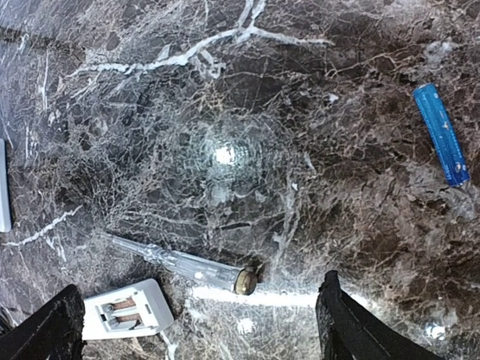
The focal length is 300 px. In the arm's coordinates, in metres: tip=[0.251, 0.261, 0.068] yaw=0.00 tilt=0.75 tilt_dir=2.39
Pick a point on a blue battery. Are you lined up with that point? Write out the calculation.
Blue battery: at (428, 100)
Where the gripper would land if lowered straight down: (265, 257)
Offset right in the image ≈ 0.078 m
Offset up in the image ≈ 0.072 m
Image right, in the arm's axes = (cos(yaw), sin(yaw)) = (cos(0.00), sin(0.00)) = (1.000, 0.000)
Image up, in the arm's axes = (-sin(yaw), cos(yaw)) = (0.000, 1.000)
Move = offset right × image right + offset up × image up = 0.078 × (1.000, 0.000) + 0.072 × (0.000, 1.000) = (0.078, 0.072) m
Target = tip + move = (0.251, 0.261) + (0.078, 0.072) = (0.329, 0.333) m
Distance to move = √(0.078² + 0.072²) = 0.106 m
Lined up (within 0.02 m)? 0.106 ≥ 0.02, so no
